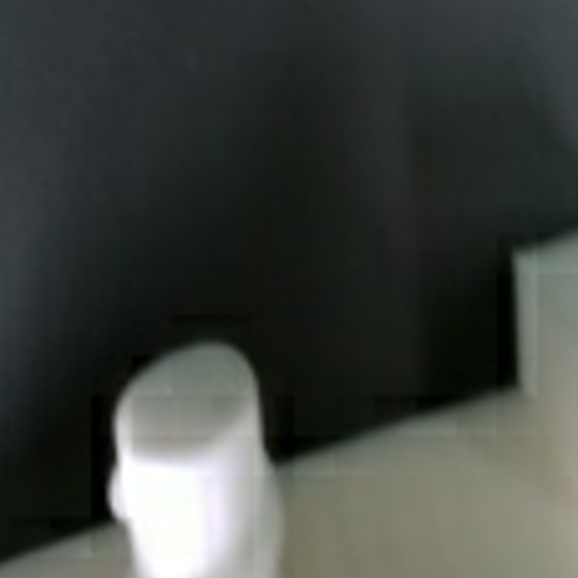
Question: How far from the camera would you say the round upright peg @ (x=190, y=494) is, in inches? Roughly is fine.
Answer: About 4 in from the camera.

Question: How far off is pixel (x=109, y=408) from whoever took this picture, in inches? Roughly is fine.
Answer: 6 in, roughly.

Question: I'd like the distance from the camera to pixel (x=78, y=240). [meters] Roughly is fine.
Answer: About 0.13 m.

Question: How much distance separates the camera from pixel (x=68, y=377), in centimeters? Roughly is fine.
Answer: Looks like 14 cm.

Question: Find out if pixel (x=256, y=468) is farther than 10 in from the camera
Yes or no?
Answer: No

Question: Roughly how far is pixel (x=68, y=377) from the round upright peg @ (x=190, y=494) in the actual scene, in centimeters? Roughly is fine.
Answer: 4 cm

